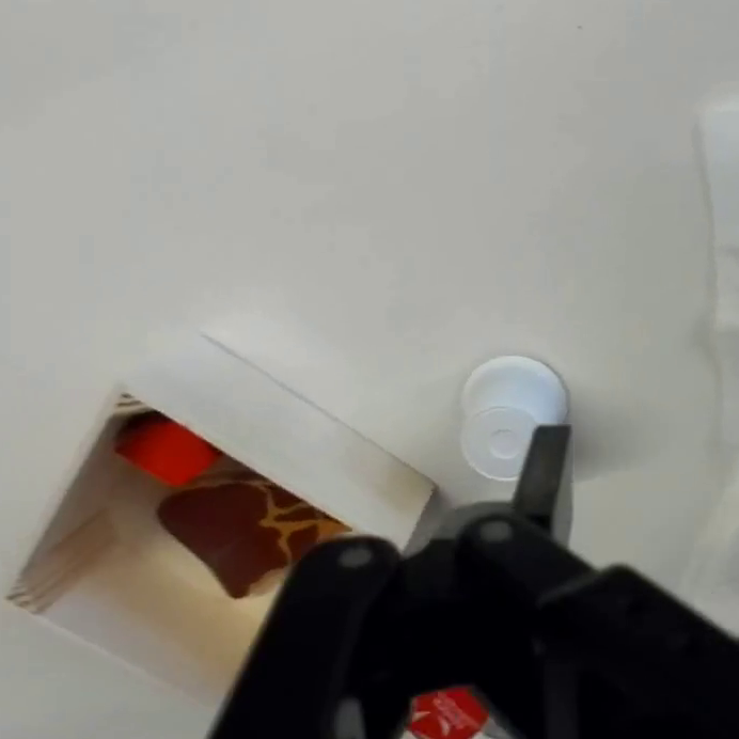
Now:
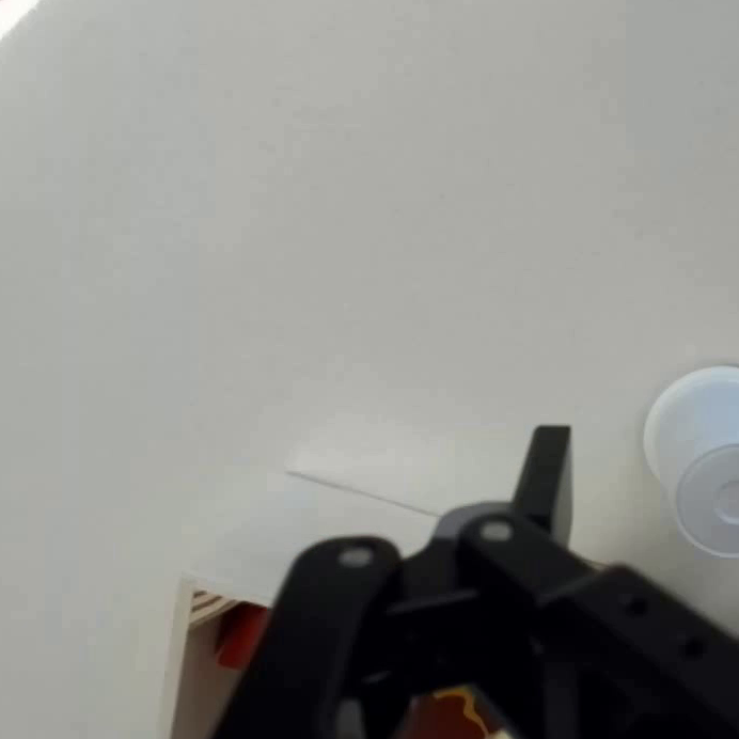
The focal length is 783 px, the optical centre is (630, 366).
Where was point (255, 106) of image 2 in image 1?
[271, 95]
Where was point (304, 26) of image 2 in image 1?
[321, 59]
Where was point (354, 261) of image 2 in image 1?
[305, 215]
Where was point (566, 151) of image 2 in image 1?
[468, 193]
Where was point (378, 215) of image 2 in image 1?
[331, 191]
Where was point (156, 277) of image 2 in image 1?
[160, 180]
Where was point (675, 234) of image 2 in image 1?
[522, 267]
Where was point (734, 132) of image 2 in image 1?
[576, 218]
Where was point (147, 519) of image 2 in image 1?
[91, 342]
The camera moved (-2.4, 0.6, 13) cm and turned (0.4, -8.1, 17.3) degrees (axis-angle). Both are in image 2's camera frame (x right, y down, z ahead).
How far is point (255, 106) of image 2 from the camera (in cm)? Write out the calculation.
Match in image 1: (271, 95)
Lens distortion: small
Without the rotation = (271, 95) rotated by (-0.4, 8.1, -17.3) degrees = (338, 212)
Parallax in y = 212 - 106 = 106 px
Pixels from centre = 212 - 366 = -154 px
Depth = (focal length * move down - pixels from centre * move ahead) / parallax = (783 * 0.6 - (-154) * 13) / 106 = (469.8 - (-2002)) / 106 = 2471.8 / 106 = 23.3 cm
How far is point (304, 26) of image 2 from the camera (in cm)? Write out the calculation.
Match in image 1: (321, 59)
Lens distortion: small
Without the rotation = (321, 59) rotated by (-0.4, 8.1, -17.3) degrees = (371, 165)
Parallax in y = 165 - 26 = 139 px
Pixels from centre = 165 - 366 = -201 px
Depth = (focal length * move down - pixels from centre * move ahead) / parallax = (783 * 0.6 - (-201) * 13) / 139 = (469.8 - (-2613)) / 139 = 3082.8 / 139 = 22.2 cm
